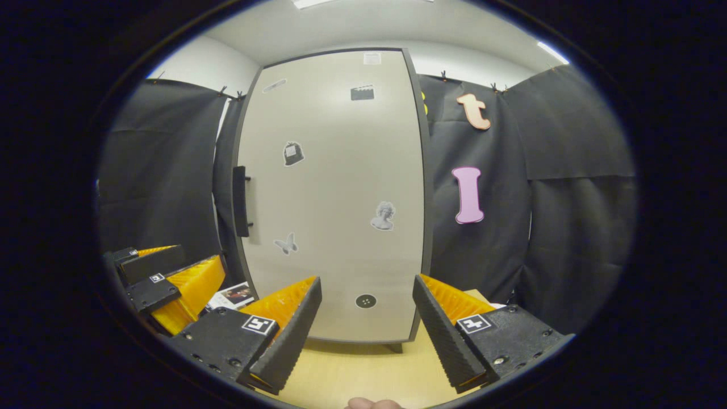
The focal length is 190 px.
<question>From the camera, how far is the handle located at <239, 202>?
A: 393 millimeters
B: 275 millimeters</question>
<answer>B</answer>
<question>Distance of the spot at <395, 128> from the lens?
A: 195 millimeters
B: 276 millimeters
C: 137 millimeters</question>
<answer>B</answer>
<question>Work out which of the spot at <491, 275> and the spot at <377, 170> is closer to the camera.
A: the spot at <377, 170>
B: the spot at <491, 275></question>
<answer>A</answer>
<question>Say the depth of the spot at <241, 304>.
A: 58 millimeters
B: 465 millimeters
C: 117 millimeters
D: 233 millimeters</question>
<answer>B</answer>
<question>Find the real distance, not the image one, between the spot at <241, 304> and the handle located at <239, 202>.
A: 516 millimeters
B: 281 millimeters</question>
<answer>A</answer>
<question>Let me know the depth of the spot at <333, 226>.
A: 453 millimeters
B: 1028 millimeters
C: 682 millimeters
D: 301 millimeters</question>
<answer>D</answer>
